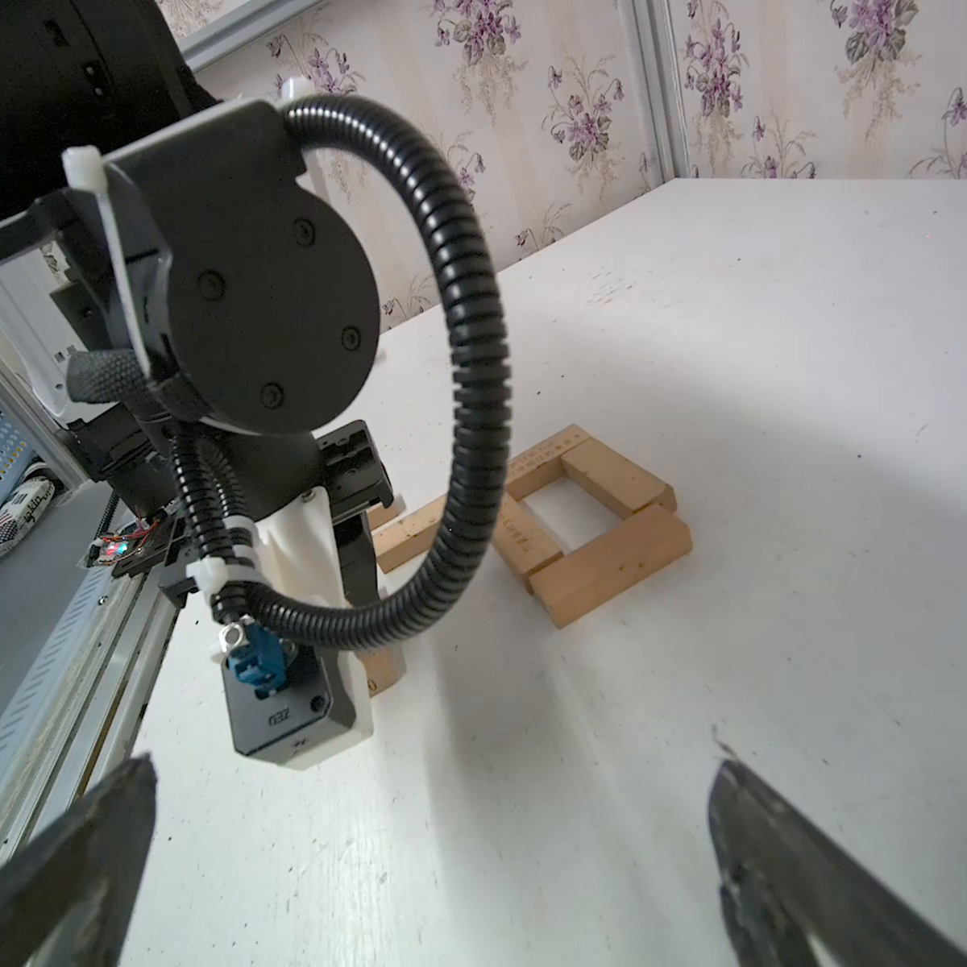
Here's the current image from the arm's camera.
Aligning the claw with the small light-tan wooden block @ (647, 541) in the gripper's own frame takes 4in right and 2in down.
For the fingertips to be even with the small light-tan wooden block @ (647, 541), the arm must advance 6in.
